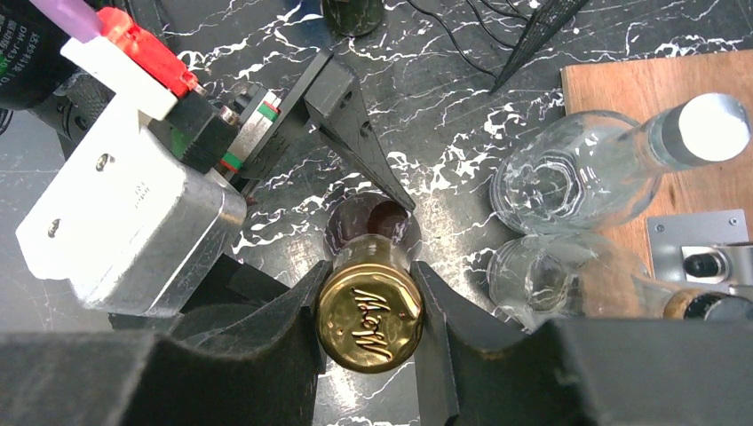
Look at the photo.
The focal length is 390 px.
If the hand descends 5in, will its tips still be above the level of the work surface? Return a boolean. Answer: True.
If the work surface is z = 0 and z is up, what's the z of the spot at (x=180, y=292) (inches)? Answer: It's 12.5in up.
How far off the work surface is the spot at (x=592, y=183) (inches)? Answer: It's 6.1in up.
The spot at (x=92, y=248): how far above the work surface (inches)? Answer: It's 13.2in up.
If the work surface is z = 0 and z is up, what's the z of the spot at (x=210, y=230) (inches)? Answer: It's 12.7in up.
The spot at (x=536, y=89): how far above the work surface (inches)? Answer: Its height is 0.0in.
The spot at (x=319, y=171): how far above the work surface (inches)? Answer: Its height is 0.0in.
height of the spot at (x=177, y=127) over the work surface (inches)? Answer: Its height is 13.1in.
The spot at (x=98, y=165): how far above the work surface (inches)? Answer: Its height is 13.0in.
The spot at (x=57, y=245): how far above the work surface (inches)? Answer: It's 13.1in up.
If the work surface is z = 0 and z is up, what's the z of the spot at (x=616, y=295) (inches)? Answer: Its height is 7.5in.
